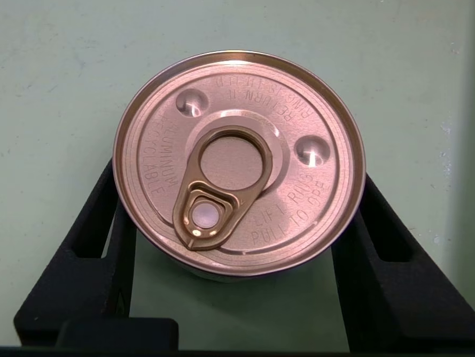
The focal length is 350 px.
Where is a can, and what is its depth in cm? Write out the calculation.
Position in the image: (238, 162)
Edge pixels: (114, 179), (363, 147)
Span in the image = sqrt((363 - 114)**2 + (179 - 147)**2) = 251 px
True span ~ 6.6 cm
Depth = focal length * true span / span in the image = 350 * 6.6 / 251 = 9.2 cm
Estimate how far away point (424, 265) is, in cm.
7.9
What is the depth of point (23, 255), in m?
0.13
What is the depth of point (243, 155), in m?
0.09
